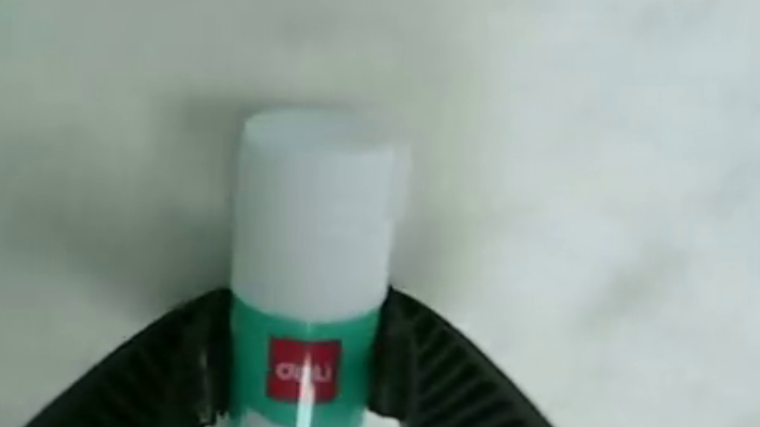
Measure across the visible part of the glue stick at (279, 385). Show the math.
Physical span ≈ 2.1 cm
Edges: (231, 382), (367, 393)
Span in the image = √((367 - 231)² + (393 - 382)²) = 136 px
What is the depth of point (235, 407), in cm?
13.2
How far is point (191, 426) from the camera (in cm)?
11.6
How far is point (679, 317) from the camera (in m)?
0.134
